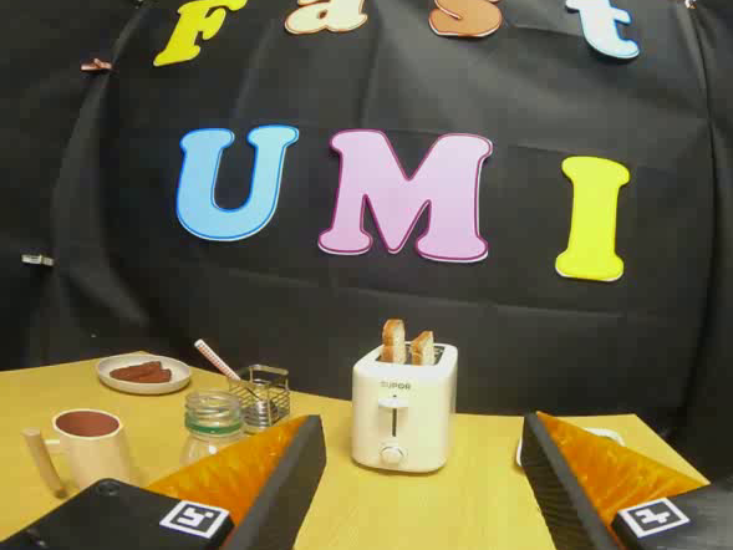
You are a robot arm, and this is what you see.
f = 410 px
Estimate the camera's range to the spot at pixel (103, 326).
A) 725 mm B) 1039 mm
B) 1039 mm

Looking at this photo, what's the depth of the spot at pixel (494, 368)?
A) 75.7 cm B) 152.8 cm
A) 75.7 cm

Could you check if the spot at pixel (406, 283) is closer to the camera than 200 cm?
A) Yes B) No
A) Yes

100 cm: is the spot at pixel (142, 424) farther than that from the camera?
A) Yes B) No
B) No

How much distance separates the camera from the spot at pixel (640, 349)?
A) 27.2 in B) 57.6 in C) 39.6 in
A) 27.2 in

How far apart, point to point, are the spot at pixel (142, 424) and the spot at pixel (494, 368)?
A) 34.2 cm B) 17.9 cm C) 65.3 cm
C) 65.3 cm

